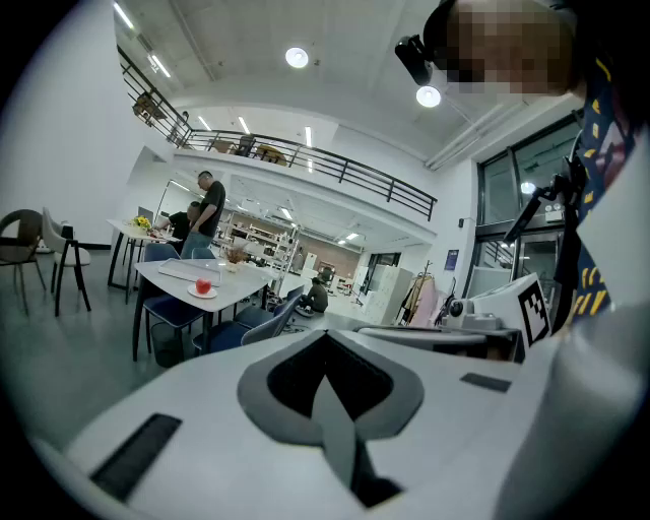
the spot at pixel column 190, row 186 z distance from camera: 4.4 metres.
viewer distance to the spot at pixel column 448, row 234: 2.8 metres.
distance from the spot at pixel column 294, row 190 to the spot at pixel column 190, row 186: 4.7 metres.
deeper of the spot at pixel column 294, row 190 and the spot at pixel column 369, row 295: The spot at pixel column 369, row 295.
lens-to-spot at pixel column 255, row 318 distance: 1.2 metres.
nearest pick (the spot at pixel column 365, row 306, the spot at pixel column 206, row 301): The spot at pixel column 206, row 301.
